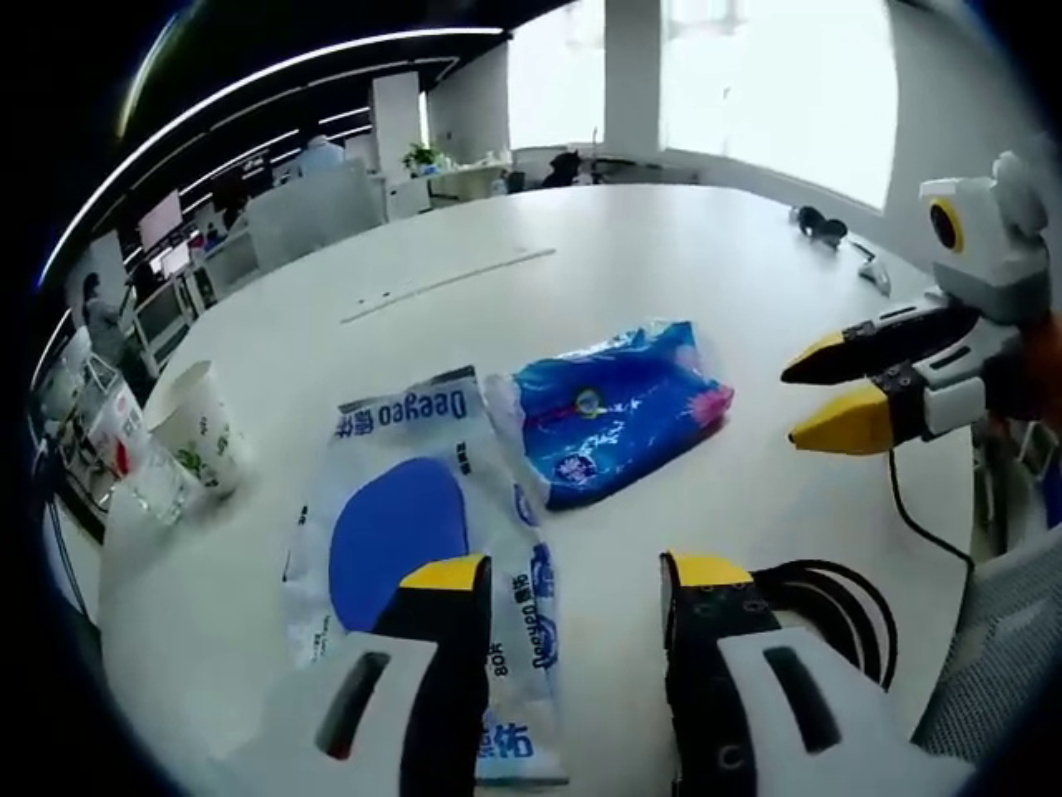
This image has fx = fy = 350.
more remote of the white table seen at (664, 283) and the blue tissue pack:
The white table
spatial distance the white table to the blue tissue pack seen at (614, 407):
235 millimeters
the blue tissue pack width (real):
78 millimeters
